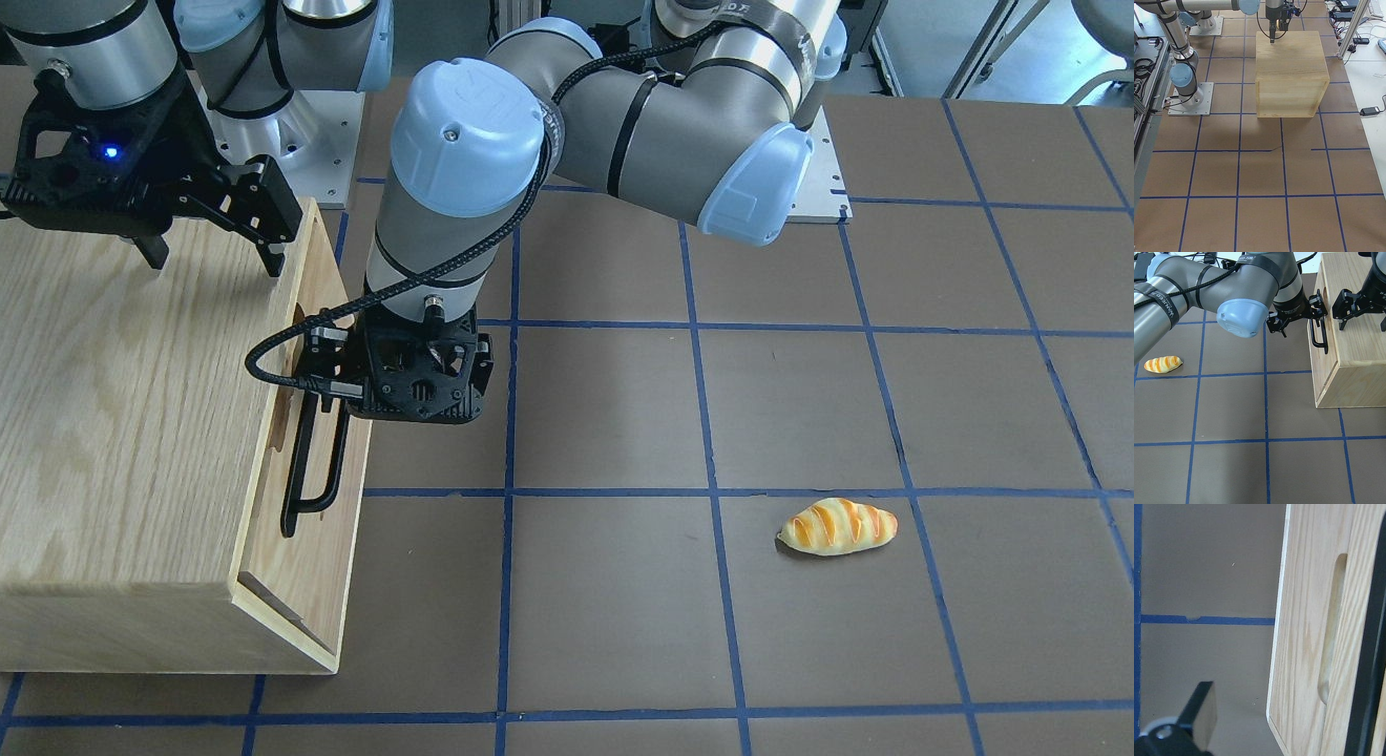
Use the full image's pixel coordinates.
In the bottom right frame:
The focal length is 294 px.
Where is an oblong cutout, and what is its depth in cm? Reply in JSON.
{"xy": [1333, 631], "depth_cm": 24.1}
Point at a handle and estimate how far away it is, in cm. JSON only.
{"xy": [1383, 626], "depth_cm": 12.8}
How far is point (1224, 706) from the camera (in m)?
0.39
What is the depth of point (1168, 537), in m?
0.33
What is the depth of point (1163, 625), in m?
0.34
